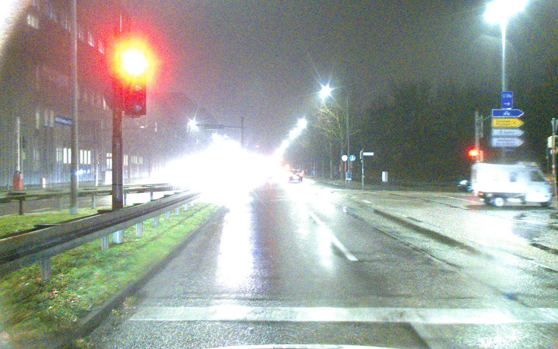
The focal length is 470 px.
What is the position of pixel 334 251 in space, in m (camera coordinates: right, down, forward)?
(0.98, 1.47, 9.13)

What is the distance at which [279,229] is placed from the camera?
12.4m

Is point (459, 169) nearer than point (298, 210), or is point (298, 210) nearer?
point (298, 210)

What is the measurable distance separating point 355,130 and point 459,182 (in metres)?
13.9

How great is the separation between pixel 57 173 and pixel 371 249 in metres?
51.0

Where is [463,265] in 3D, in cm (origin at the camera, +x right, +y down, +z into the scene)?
(301, 150, 783)

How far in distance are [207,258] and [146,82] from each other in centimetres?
326

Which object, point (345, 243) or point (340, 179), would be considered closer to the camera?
point (345, 243)

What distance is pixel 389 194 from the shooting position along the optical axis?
28351 millimetres

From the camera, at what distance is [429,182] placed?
50553 mm

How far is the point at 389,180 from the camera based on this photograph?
53.8 m

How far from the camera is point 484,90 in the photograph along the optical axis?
26265 mm

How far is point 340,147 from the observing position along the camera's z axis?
53.1 meters

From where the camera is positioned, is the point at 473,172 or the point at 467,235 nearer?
the point at 467,235

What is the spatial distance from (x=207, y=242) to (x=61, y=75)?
54638 mm

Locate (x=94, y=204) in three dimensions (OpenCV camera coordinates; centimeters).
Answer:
(-624, 103, 1545)

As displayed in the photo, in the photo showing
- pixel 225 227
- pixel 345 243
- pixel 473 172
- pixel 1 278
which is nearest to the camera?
pixel 1 278

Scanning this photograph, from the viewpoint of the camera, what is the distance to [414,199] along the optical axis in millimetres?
23750

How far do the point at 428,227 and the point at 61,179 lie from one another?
49867 millimetres

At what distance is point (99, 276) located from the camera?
19.0 ft

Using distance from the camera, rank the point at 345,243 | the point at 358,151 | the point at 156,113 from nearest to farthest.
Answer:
1. the point at 156,113
2. the point at 345,243
3. the point at 358,151

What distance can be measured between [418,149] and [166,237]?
59.2 metres

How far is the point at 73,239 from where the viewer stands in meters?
5.39
